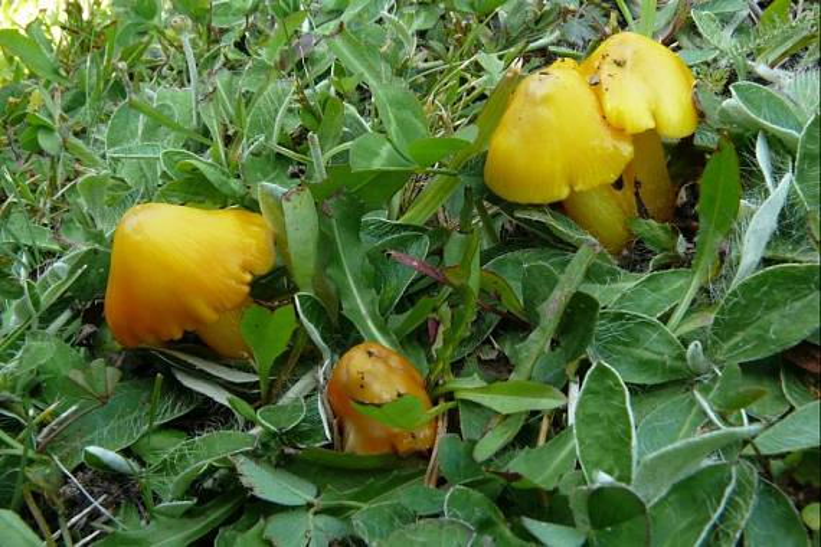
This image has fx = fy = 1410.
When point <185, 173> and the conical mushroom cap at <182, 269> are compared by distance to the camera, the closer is the conical mushroom cap at <182, 269>.
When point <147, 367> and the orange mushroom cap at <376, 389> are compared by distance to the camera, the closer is the orange mushroom cap at <376, 389>.
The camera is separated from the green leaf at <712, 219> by thirty-one centimetres.
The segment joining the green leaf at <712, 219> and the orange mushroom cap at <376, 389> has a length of eight centimetres.
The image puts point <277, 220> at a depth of thirty-two centimetres.
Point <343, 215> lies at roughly thirty-three centimetres from the camera.
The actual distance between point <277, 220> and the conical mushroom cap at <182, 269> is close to three centimetres.
